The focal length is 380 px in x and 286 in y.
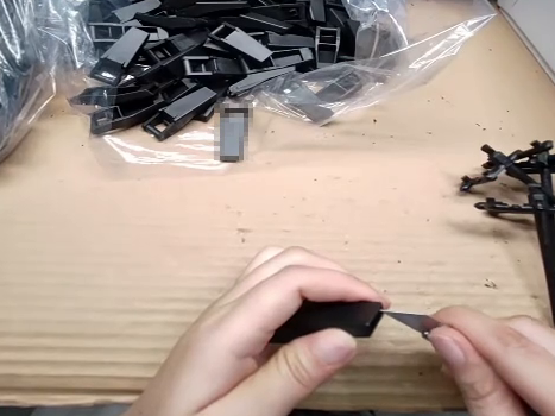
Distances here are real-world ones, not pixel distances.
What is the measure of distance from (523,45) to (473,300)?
0.304 metres

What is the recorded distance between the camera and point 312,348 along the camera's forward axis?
0.149m

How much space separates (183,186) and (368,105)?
0.149 m

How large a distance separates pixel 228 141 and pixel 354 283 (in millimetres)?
142

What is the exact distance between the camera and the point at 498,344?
0.138 meters

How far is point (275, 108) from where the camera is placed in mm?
260

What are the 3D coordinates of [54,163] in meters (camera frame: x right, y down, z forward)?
(-0.139, -0.039, 0.243)

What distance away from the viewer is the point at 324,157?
0.806 feet

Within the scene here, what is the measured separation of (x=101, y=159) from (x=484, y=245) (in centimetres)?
23.9

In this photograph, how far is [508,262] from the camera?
221mm

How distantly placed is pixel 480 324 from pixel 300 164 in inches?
5.64

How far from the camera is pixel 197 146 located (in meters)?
0.247

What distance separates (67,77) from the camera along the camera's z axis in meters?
0.253

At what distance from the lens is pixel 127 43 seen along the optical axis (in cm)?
23.6

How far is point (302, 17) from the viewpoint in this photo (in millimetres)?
250

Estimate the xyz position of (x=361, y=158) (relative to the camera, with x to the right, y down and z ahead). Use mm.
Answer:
(55, -44, 246)

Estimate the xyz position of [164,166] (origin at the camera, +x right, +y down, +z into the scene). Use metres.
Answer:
(-0.071, -0.036, 0.242)
